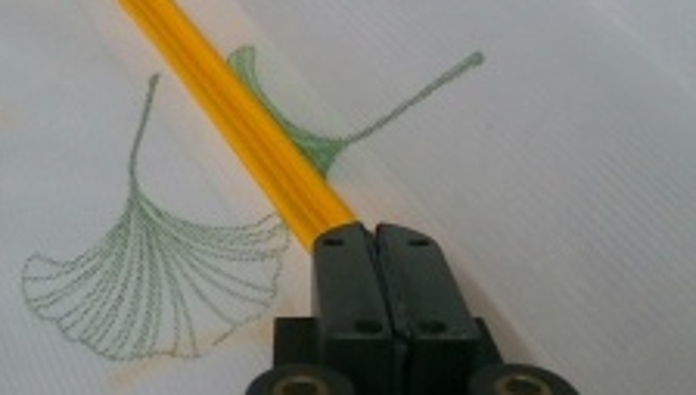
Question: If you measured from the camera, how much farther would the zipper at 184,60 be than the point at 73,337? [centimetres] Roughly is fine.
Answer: roughly 3 cm

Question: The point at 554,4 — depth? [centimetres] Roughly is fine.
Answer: roughly 14 cm

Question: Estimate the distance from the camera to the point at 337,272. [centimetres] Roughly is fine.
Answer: roughly 9 cm

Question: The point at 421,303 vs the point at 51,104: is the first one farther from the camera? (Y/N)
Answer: N

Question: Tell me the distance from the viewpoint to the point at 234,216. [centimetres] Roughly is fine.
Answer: roughly 14 cm

